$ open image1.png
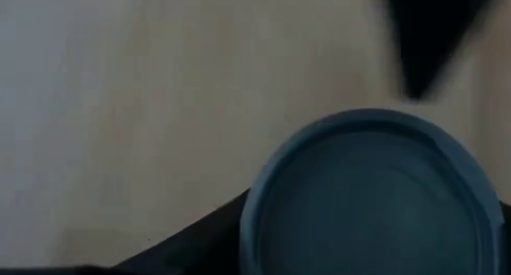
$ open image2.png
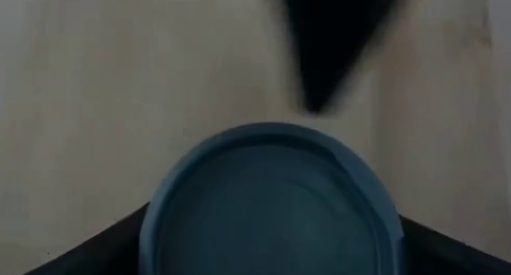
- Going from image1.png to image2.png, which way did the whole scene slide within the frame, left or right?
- Left
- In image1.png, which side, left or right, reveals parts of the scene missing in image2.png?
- Left
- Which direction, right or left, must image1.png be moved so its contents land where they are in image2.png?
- Left
